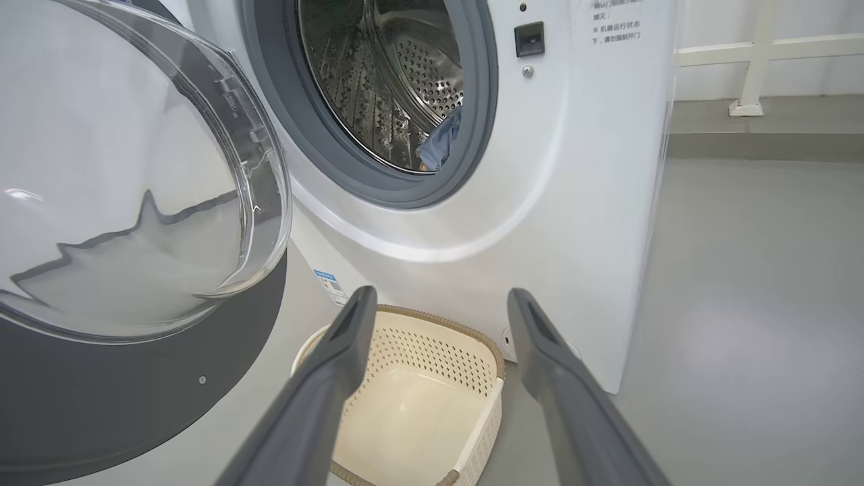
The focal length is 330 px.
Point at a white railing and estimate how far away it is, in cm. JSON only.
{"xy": [769, 49], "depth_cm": 70.8}
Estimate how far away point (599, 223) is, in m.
0.29
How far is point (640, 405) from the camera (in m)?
0.43
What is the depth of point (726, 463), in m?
0.35
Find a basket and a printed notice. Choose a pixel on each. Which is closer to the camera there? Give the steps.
Basket: at (421, 412), depth ≈ 50.9 cm
Printed notice: at (616, 25), depth ≈ 20.4 cm
Compare the depths: 20.4 < 50.9
Closer: printed notice
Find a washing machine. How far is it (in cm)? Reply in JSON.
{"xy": [346, 85], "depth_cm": 57.8}
